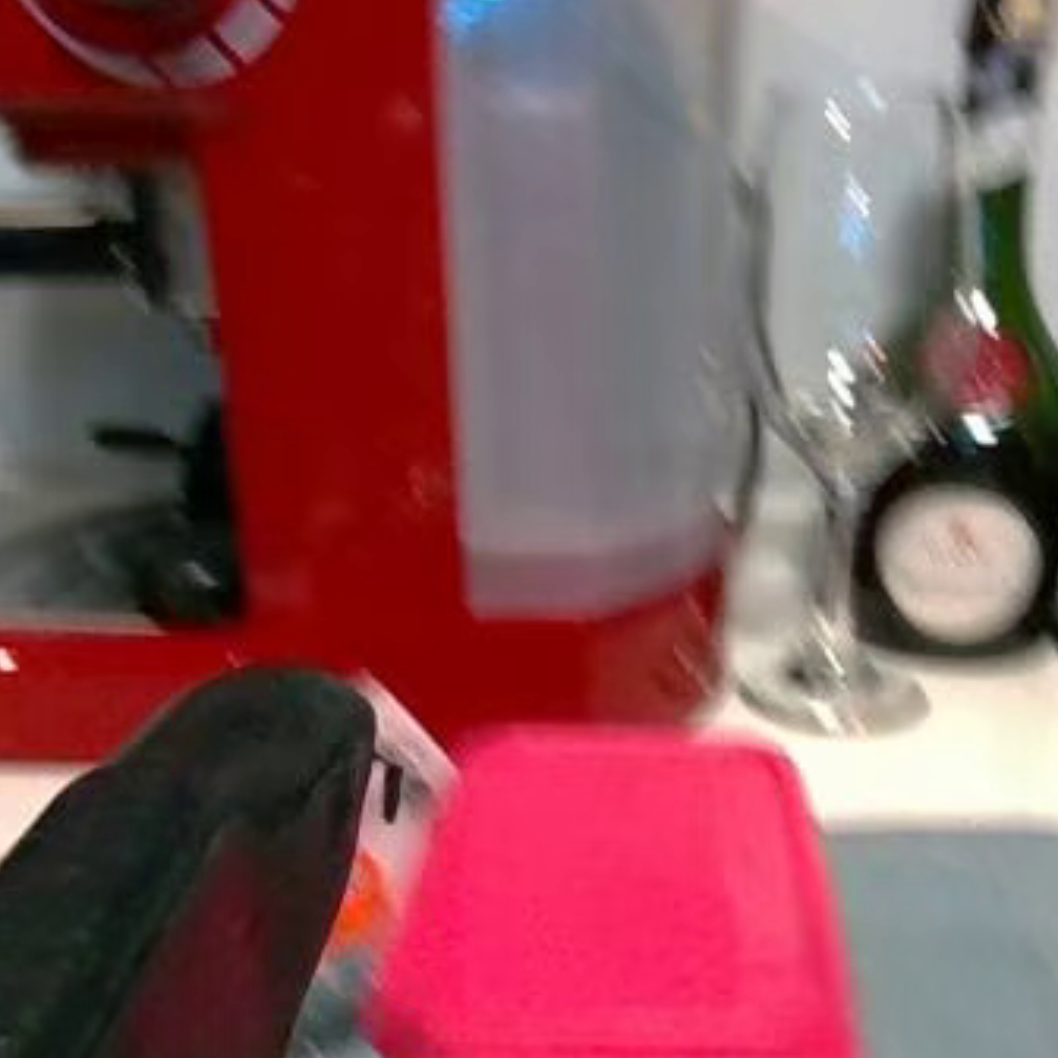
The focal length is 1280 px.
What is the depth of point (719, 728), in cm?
42.1
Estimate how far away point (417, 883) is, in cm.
18.2
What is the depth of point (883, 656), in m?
0.467
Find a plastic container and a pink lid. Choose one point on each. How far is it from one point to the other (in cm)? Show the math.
Plastic container: at (615, 1012), depth ≈ 15.3 cm
Pink lid: at (621, 927), depth ≈ 16.9 cm
Offset across the image ≈ 0.6 cm
Depth offset = 16.9 - 15.3 = 1.6 cm
Straight-line distance = √(offset across the image² + depth offset²) = √(0.6² + 1.6²) = 1.7 cm
